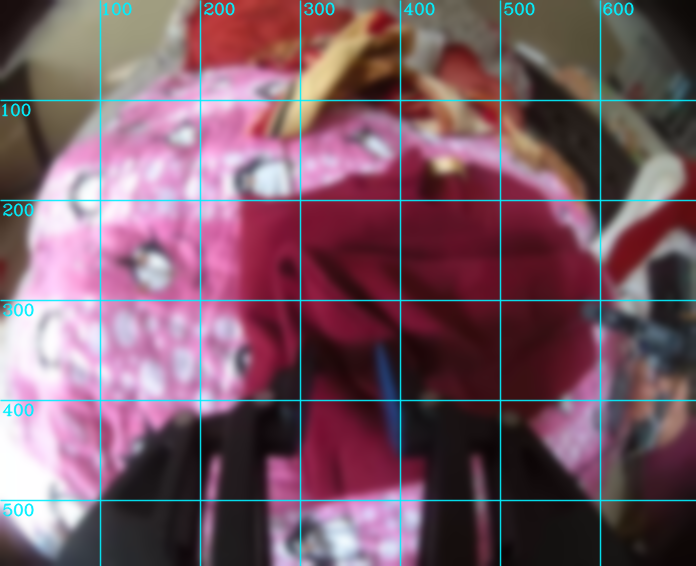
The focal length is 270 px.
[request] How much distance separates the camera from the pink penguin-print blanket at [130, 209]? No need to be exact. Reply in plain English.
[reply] 0.16 m.
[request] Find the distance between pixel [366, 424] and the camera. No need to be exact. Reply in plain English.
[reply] Depth: 0.12 m.
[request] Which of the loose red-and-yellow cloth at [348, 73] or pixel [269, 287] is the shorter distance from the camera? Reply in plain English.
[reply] Pixel [269, 287] is closest.
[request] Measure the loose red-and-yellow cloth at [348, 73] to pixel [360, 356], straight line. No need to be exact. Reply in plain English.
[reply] Roughly 0.27 m.
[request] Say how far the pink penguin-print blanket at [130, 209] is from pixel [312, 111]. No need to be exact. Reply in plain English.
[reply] Close to 0.18 m.
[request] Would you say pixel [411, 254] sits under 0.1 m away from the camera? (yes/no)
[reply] No.
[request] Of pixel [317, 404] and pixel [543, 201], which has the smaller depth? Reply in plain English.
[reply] Looks like pixel [317, 404].
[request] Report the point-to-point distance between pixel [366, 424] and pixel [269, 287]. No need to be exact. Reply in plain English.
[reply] About 0.09 m.
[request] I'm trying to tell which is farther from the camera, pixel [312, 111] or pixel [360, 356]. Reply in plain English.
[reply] Pixel [312, 111].
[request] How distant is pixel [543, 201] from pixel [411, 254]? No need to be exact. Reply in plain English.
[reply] Roughly 0.24 m.
